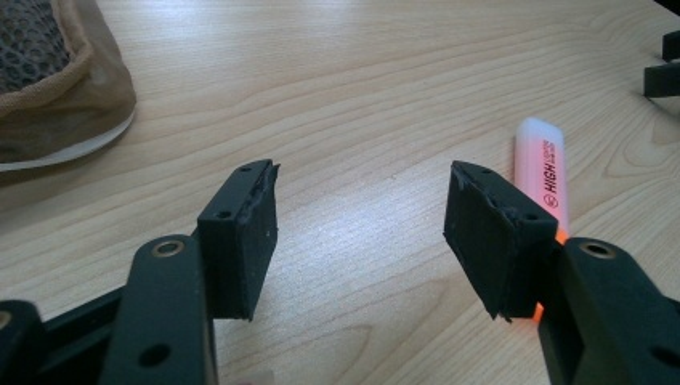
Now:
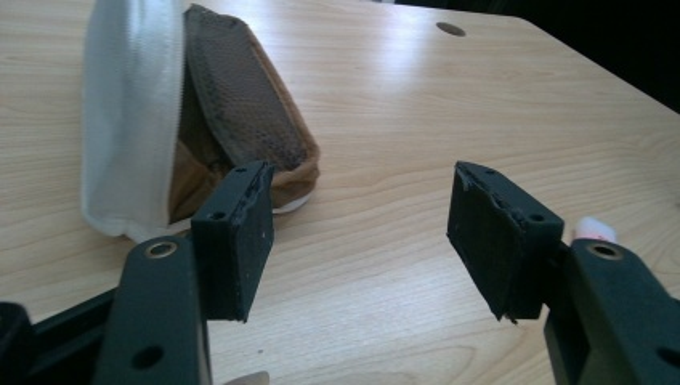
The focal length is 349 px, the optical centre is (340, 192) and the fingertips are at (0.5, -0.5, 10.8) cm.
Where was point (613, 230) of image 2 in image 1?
[560, 131]
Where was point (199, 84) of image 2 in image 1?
out of view
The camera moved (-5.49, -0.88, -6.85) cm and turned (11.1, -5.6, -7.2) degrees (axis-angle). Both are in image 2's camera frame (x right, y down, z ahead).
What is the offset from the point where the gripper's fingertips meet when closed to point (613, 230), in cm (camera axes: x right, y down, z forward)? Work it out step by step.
Same point in image 1: (560, 131)
Lens distortion: small
Corrected for the turn = (560, 131) rotated by (-11.1, 5.6, 7.2) degrees = (611, 229)
Disparity in x = 611 - 613 = -2 px, too small to triangulate
Estimated depth ≈ 25.9 cm
Right of the camera ≈ 20.5 cm
Down from the camera ≈ 2.8 cm
Offset = (right, down, depth) - fingertips = (20.5, 2.8, 25.9) - (0.5, -0.5, 10.8) = (20.0, 3.3, 15.1) cm
Between the fingers? no
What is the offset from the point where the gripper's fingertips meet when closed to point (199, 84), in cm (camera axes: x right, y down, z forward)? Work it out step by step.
Same point in image 1: out of view, so can't triangulate
Estimated depth ≈ 18.6 cm
Right of the camera = (x - centre x) · depth / focal length = (199 - 340) · 18.6 / 349 = -7.5 cm
Down from the camera = (y - centre y) · depth / focal length = (84 - 192) · 18.6 / 349 = -5.8 cm
Offset = (right, down, depth) - fingertips = (-7.5, -5.8, 18.6) - (0.5, -0.5, 10.8) = (-8.0, -5.3, 7.8) cm
Between the fingers? no
